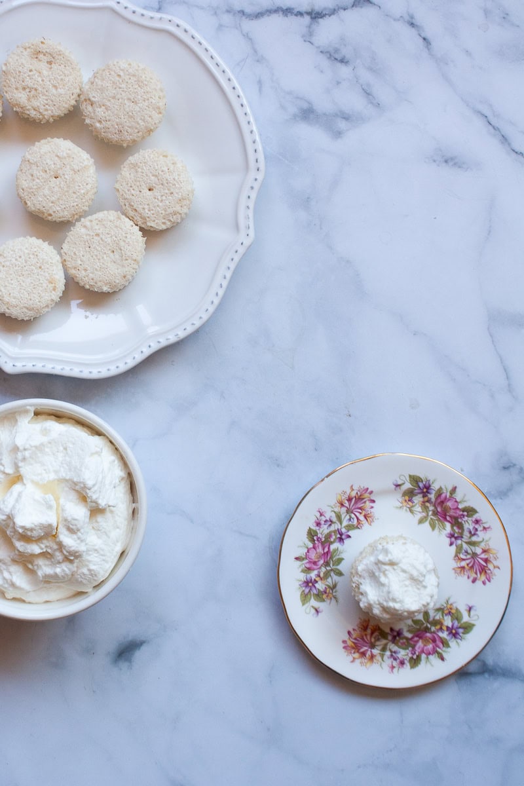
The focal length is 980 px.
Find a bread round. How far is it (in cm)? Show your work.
Pixel: (123, 102)
Edge pixels: (91, 130), (156, 74)
Size in the image = √((156 − 91)² + (130 − 74)²) = 86 px
Real size ≈ 5.3 cm
Depth = focal length × real size ÷ size in the image = 980 × 5.3 ÷ 86 = 60.4 cm
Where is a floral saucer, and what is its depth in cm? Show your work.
Pixel: (416, 518)
Edge pixels: (311, 653), (477, 488)
Size in the image = √((477 − 311)² + (653 − 488)²) = 234 px
Real size ≈ 15.1 cm
Depth = focal length × real size ÷ size in the image = 980 × 15.1 ÷ 234 = 63.2 cm
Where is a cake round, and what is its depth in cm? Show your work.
Pixel: (394, 578)
Edge pixels: (354, 562), (436, 596)
Size in the image = √((436 − 354)² + (596 − 562)²) = 89 px
Real size ≈ 5.5 cm
Depth = focal length × real size ÷ size in the image = 980 × 5.5 ÷ 89 = 60.6 cm
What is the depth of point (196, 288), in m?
0.624
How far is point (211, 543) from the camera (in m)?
0.643
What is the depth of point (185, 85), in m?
0.618
